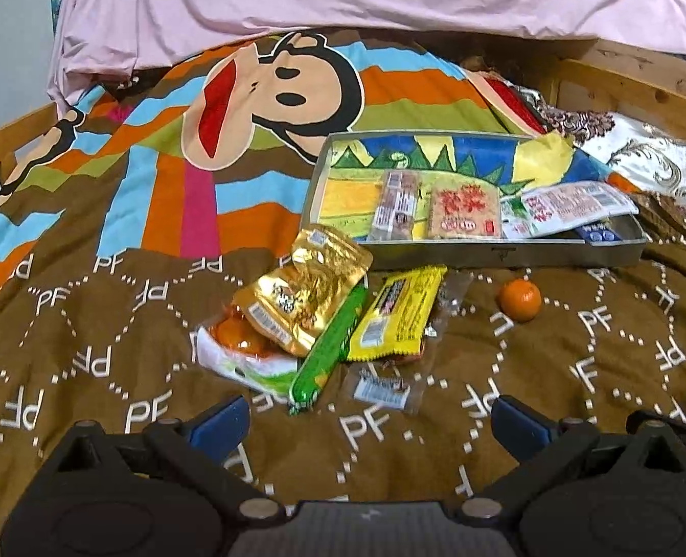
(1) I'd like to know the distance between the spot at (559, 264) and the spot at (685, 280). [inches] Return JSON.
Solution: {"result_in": 5.7}
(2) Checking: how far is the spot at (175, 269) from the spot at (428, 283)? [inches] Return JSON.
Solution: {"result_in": 8.8}
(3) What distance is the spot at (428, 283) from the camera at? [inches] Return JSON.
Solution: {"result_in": 11.8}
